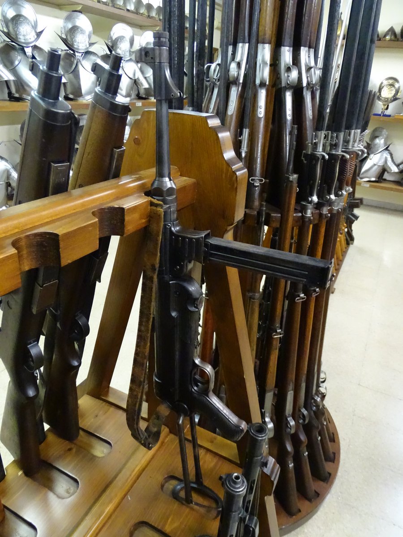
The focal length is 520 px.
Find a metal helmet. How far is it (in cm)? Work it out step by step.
Location: (121, 40)
Edges: (117, 22), (124, 59)
Size in pixels = sqrt((124 - 117)**2 + (59 - 22)**2) = 38 px
Actual size ~ 25.0 cm
Distance = focal length * actual size / size in pixels = 520 * 25.0 / 38 = 342.1 cm
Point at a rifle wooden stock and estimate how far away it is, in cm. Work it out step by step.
Location: (81, 274)
Edges: (57, 432), (111, 97)
Size in pixels = sqrt((111 - 57)**2 + (432 - 97)**2) = 339 px
Actual size ~ 68.6 cm
Distance = focal length * actual size / size in pixels = 520 * 68.6 / 339 = 105.2 cm
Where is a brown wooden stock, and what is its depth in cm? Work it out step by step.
Location: (302, 375)
Edges: (300, 493), (306, 218)
Size in pixels = sqrt((306 - 300)**2 + (493 - 218)**2) = 275 px
Actual size ~ 84.5 cm
Distance = focal length * actual size / size in pixels = 520 * 84.5 / 275 = 159.8 cm
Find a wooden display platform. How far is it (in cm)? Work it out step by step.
Location: (319, 488)
Edges: (285, 534), (338, 433)
Size in pixels = sqrt((338 - 285)**2 + (534 - 433)**2) = 114 px
Actual size ~ 36.8 cm
Distance = focal length * actual size / size in pixels = 520 * 36.8 / 114 = 167.9 cm
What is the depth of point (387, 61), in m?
4.663
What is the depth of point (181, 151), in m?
0.985
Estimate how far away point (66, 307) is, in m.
1.047
